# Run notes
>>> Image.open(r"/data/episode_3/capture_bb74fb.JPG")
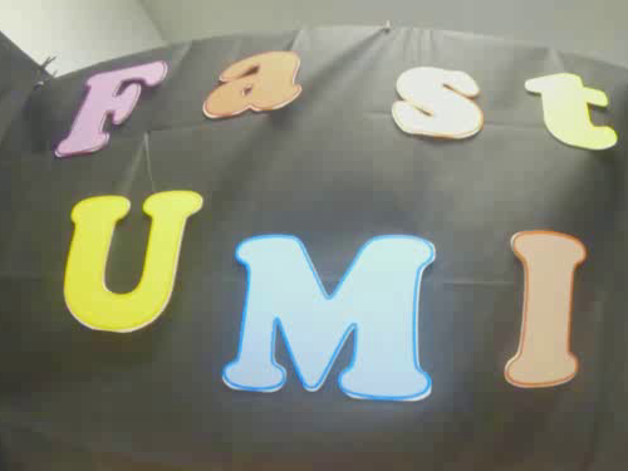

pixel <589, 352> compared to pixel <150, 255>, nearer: Pixel <589, 352>
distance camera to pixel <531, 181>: 28.8 inches
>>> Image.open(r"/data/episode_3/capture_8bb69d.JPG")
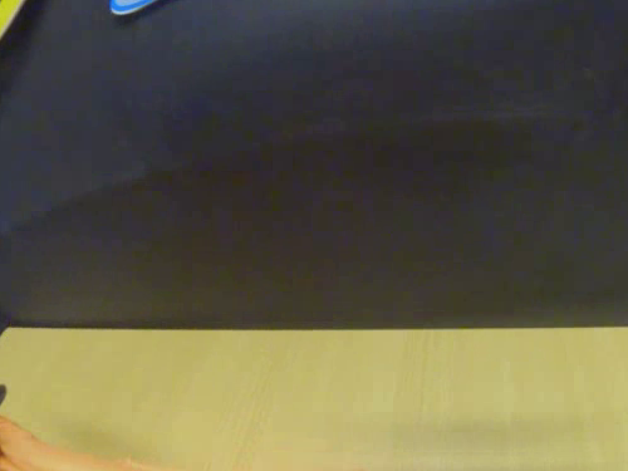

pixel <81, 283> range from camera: 16.9 inches
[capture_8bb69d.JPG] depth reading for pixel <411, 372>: 11.4 inches
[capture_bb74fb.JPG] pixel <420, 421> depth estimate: 22.0 inches
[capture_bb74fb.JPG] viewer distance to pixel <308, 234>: 29.2 inches
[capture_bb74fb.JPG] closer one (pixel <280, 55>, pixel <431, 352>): Pixel <431, 352>
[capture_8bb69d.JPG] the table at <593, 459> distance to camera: 6.8 inches
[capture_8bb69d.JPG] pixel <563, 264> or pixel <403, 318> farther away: Pixel <403, 318>
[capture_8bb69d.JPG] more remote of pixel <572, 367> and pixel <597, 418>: Pixel <572, 367>
